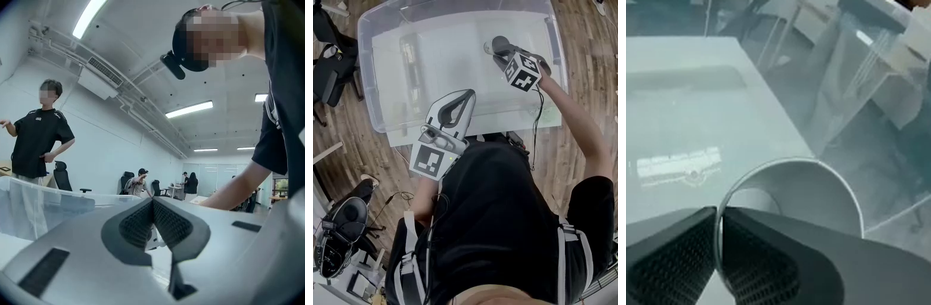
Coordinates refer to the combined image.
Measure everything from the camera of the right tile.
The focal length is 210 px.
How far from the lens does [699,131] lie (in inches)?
15.04

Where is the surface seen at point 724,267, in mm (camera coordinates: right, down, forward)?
(-26, 62, 107)

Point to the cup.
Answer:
[786,192]

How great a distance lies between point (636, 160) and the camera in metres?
0.303

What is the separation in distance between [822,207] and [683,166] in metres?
0.275

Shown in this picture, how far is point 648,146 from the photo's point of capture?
32.2cm

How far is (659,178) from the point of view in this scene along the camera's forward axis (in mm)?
314

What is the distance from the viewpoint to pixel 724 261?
4.22 inches

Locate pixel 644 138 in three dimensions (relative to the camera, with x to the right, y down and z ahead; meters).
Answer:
(-0.235, -0.015, 0.323)

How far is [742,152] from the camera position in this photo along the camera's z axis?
16.08 inches

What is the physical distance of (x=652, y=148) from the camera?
325 mm

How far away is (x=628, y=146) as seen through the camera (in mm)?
303
